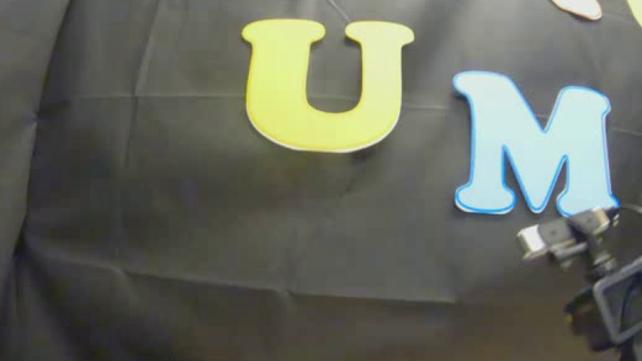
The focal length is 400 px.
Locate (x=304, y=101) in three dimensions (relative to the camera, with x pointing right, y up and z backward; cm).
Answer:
(-3.0, 18.7, -80.7)

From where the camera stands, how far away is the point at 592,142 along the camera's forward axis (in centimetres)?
73.8

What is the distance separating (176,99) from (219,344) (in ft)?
2.01

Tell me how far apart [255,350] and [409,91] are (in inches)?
27.09

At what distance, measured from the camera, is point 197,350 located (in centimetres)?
72.5

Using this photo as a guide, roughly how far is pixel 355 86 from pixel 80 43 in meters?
0.74

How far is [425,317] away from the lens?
2.350ft

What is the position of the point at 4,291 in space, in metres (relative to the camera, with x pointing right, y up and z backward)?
(-0.779, -0.291, -0.706)

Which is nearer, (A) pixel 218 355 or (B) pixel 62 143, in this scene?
(A) pixel 218 355

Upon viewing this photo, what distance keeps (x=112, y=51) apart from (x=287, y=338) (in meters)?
0.89

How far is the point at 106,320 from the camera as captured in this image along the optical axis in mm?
743

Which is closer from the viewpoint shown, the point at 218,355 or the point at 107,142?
the point at 218,355

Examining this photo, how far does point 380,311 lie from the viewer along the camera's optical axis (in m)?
0.72

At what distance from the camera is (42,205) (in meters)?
0.79

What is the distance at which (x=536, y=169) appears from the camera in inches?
29.28

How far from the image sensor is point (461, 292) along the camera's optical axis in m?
0.72

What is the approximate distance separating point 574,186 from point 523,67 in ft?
1.06

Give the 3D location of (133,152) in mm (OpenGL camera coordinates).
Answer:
(-412, 81, -805)

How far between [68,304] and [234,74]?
72.8 centimetres

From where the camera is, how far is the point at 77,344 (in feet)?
2.42

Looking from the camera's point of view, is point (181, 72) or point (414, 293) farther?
point (181, 72)
